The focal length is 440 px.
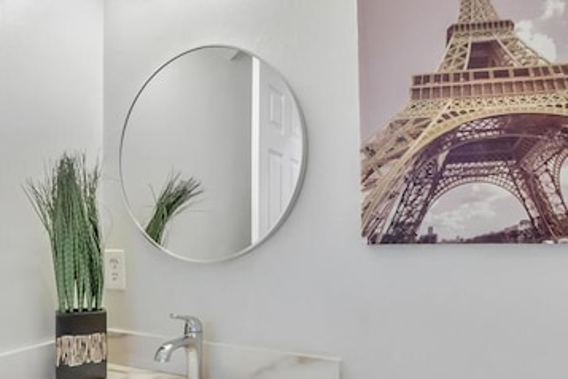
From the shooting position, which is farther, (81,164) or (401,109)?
(81,164)

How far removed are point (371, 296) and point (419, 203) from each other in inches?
9.4

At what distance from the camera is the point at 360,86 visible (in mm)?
1057

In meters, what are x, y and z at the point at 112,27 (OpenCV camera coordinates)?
(-0.51, -0.47, 1.41)

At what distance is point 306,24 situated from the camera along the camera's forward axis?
1.14 metres

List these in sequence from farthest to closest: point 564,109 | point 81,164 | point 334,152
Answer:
point 81,164, point 334,152, point 564,109

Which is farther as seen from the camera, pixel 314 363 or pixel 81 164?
pixel 81 164

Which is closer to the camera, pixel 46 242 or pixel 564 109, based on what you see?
pixel 564 109

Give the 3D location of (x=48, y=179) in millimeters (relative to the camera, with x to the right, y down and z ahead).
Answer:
(-635, -21, 1226)

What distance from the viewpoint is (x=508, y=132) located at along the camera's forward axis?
3.00 feet

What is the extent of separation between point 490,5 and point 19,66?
1120 mm

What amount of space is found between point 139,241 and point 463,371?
929mm

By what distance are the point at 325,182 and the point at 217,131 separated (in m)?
0.34

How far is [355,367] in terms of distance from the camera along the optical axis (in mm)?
990

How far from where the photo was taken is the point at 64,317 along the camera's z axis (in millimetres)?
1106

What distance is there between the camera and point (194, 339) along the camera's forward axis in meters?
1.09

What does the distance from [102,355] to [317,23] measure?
3.33 ft

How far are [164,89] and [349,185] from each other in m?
0.61

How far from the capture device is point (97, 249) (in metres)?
1.19

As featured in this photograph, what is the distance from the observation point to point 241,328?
3.67 feet

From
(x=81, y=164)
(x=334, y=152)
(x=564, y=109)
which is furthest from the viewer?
(x=81, y=164)

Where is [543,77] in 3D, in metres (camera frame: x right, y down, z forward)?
(0.51, -0.22, 0.90)

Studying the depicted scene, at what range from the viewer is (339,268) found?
3.39 feet
